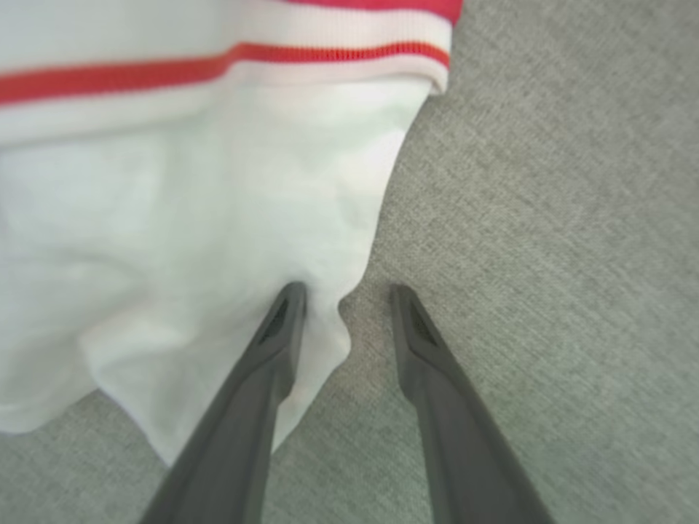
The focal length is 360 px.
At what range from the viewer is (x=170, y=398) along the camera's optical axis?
0.10 meters

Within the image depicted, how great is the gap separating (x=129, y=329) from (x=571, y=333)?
0.394ft

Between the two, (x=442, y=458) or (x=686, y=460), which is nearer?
(x=442, y=458)

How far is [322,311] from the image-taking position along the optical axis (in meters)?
0.10

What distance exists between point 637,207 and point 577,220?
0.63 inches

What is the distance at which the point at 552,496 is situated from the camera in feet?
0.33

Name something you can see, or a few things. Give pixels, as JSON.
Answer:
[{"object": "striped band", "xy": [159, 81]}]

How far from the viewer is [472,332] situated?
9.7 centimetres

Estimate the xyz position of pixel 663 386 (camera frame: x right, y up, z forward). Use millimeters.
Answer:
(86, -34, 99)

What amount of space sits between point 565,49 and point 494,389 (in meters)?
0.09

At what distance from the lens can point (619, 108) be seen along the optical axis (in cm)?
9.2

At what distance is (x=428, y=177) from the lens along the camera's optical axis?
92mm

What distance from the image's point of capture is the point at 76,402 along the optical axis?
0.10 meters

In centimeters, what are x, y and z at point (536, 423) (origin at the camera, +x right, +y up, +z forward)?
(5.1, -4.4, 10.0)

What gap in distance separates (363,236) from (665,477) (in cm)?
11.1

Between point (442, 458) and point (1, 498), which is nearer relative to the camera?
point (442, 458)

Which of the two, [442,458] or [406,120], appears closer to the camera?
[442,458]

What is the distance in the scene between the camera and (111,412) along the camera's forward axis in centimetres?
10.2
